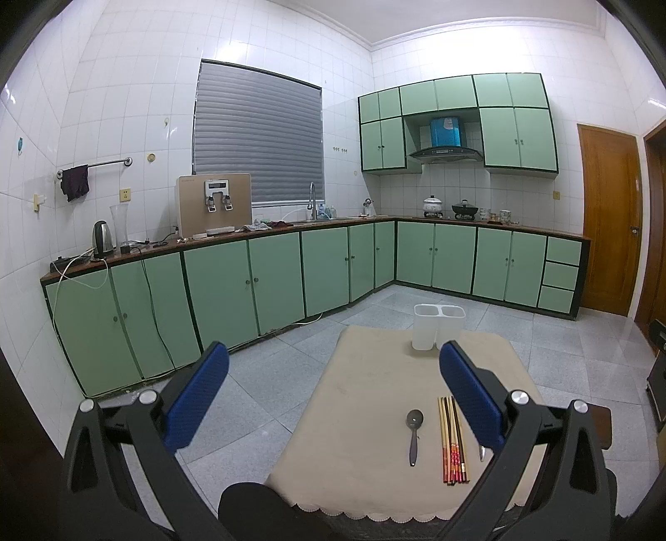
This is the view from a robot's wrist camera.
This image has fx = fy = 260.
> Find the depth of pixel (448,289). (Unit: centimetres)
251.9
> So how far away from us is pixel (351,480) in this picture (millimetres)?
322
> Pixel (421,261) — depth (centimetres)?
267.2
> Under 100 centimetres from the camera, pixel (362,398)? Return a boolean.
true
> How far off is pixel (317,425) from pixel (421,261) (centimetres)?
246.7
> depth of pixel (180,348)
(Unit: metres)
1.277
